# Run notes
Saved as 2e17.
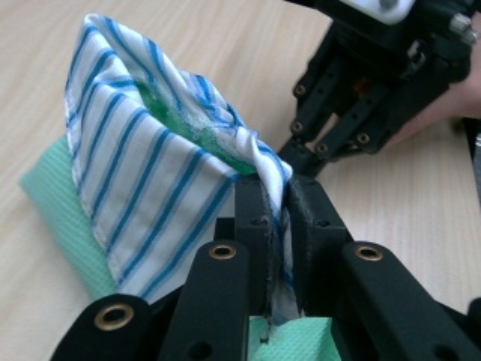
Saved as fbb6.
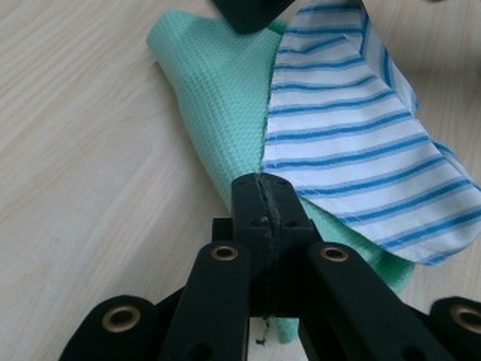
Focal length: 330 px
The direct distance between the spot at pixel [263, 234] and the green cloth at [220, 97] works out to 9 cm.
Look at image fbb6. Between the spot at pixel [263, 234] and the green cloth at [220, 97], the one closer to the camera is the spot at pixel [263, 234].
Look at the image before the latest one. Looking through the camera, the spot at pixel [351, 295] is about 6 cm away.
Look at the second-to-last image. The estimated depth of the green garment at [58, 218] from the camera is 17 cm.
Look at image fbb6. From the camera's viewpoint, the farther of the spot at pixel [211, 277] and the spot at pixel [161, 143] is the spot at pixel [161, 143].
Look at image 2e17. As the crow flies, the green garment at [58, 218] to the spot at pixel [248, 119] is 15 cm.
